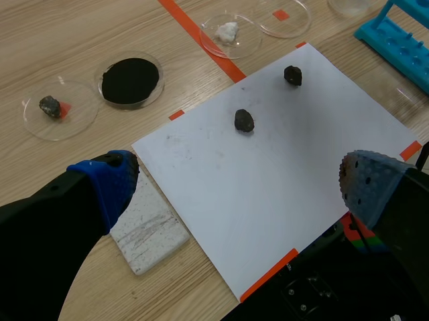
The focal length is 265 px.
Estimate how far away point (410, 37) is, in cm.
38.6
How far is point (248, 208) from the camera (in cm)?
29.2
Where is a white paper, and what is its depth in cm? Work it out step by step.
Position in the image: (268, 174)
Edges: (234, 85), (332, 224)
Apparent span = √((332 − 234)² + (224 − 85)²) = 170 px
Physical span ≈ 21.4 cm
Depth = focal length × physical span / apparent span = 265 × 21.4 / 170 = 33.4 cm
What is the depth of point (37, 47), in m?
0.373
